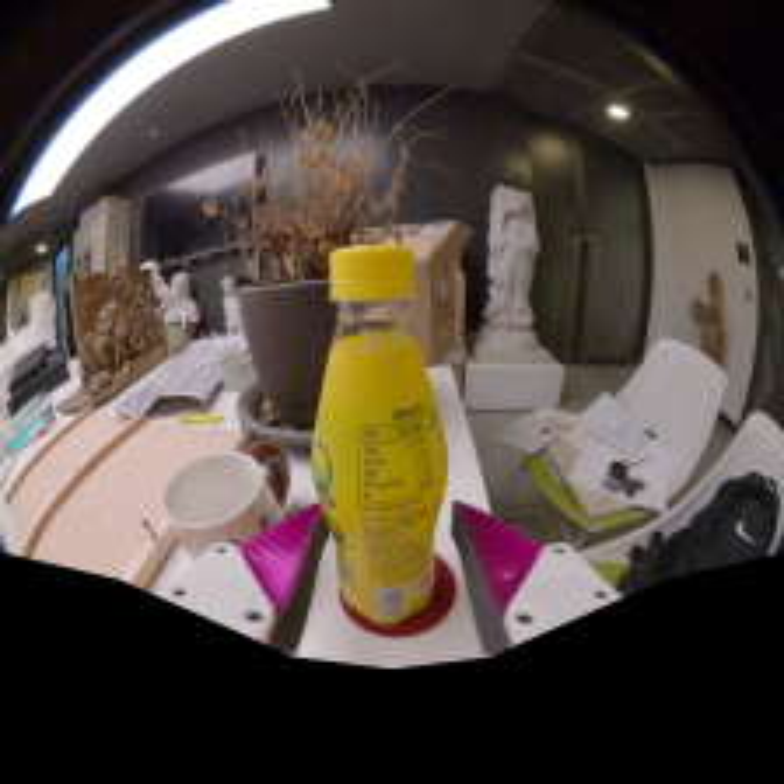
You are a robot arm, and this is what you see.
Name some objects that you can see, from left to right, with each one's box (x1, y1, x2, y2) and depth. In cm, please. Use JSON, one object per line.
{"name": "white mug", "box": [164, 444, 290, 560], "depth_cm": 22.7}
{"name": "white statue", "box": [172, 273, 200, 340], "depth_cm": 216.9}
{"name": "white statue", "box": [220, 276, 245, 336], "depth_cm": 216.4}
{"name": "gray plant saucer", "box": [234, 382, 312, 448], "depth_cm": 42.6}
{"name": "dark gray plant pot", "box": [238, 280, 336, 430], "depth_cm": 32.2}
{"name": "yellow plastic bottle", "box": [312, 245, 448, 626], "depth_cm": 11.1}
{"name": "red round coaster", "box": [340, 556, 455, 637], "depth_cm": 18.7}
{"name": "cardboard box", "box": [402, 220, 472, 364], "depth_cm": 62.5}
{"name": "white statue", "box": [472, 186, 553, 364], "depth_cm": 197.6}
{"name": "light wooden board", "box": [546, 438, 630, 518], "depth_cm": 76.8}

